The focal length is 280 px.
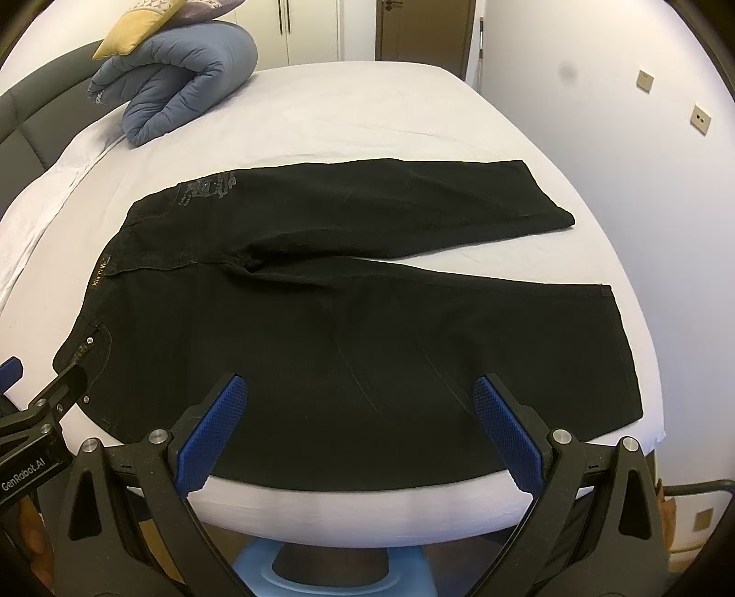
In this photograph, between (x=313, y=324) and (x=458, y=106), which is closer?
(x=313, y=324)

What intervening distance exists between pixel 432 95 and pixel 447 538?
43.94 inches

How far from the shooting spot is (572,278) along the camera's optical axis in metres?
0.35

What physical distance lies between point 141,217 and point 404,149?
0.54 metres

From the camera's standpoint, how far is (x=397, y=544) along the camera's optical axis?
7.75 inches

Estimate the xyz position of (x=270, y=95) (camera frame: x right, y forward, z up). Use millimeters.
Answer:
(-335, 778, 751)

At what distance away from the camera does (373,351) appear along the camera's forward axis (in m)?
0.29

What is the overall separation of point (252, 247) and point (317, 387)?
0.642 ft

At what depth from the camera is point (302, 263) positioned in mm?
340

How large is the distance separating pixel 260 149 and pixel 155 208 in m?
0.26

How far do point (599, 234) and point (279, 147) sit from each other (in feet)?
2.28

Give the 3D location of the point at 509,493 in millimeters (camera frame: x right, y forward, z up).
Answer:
(144, 208, -187)

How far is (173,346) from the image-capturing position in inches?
10.95

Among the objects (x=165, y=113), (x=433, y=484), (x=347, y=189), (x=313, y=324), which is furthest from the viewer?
(x=165, y=113)

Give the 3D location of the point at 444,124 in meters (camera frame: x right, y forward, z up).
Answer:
(0.209, 0.615, 0.469)

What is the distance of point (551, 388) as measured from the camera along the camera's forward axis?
265 millimetres

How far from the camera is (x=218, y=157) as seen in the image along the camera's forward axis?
1.727ft

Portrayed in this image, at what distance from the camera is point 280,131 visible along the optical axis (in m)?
0.58

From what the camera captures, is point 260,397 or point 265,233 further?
point 265,233

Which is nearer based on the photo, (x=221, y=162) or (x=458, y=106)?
(x=221, y=162)

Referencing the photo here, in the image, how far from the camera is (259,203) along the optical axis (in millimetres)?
412

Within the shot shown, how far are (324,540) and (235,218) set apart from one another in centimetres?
43.1

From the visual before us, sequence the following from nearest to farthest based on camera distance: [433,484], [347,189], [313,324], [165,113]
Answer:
[433,484] < [313,324] < [347,189] < [165,113]
